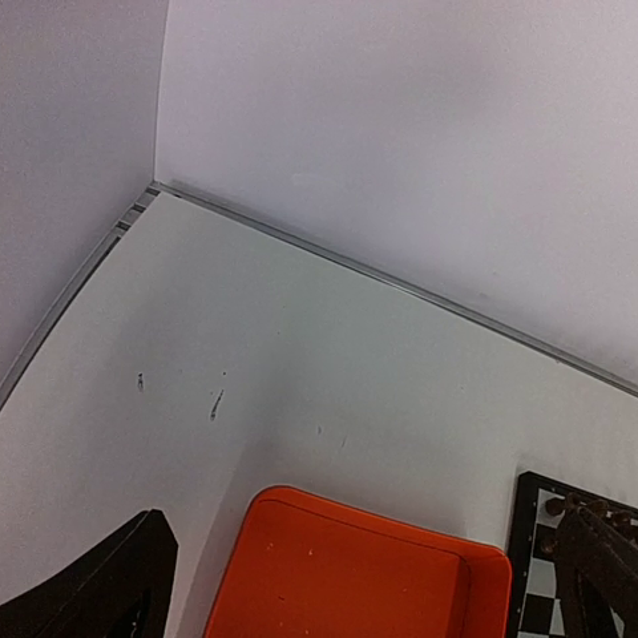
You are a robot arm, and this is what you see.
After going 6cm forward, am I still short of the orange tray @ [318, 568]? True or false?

true

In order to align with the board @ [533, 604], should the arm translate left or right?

Should be right.

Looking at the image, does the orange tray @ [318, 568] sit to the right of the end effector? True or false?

false

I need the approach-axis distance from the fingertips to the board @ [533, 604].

Roughly 107mm ahead of the tips.

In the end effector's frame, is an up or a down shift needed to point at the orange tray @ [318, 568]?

It's down in the gripper's frame.

